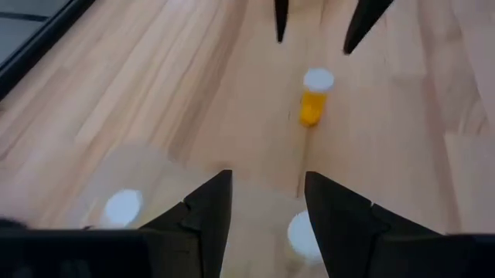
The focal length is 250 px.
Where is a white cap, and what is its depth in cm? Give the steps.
Location: (319, 77)
Edge pixels: (304, 80), (333, 80)
Apparent size = 333 - 304 = 29 px
Physical size ≈ 2.6 cm
Depth = focal length · physical size / apparent size = 250 · 2.6 / 29 = 22.4 cm
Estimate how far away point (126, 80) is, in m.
0.309
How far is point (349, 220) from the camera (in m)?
0.069
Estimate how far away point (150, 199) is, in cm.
22.7
